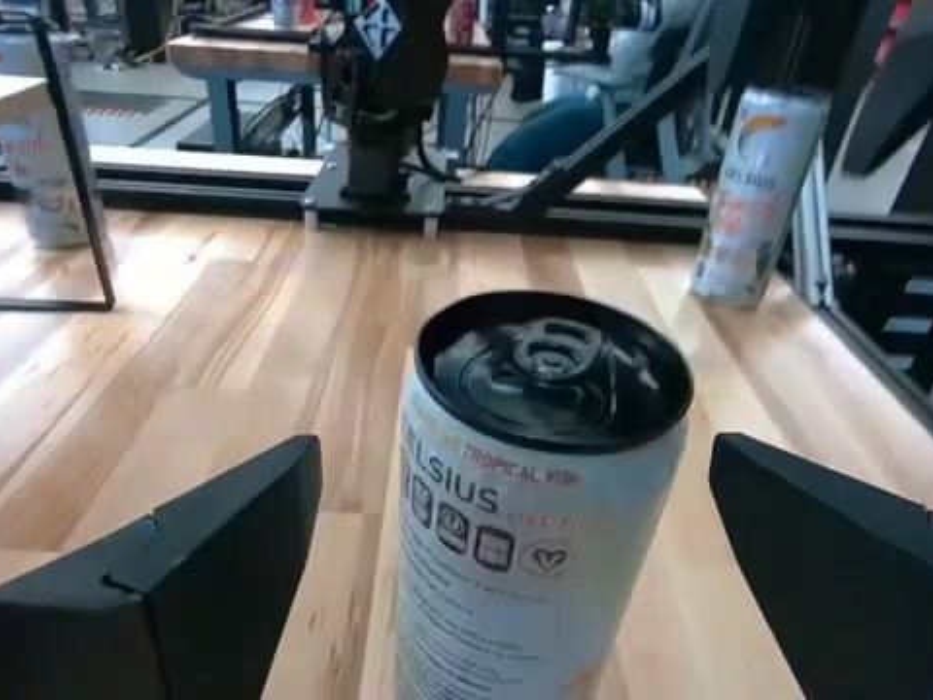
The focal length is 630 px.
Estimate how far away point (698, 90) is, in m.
0.526
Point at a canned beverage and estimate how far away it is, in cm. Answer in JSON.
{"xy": [0, 41], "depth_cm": 41.9}
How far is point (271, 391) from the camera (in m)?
0.364
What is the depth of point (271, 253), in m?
0.519
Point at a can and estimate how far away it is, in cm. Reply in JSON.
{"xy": [778, 125], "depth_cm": 42.0}
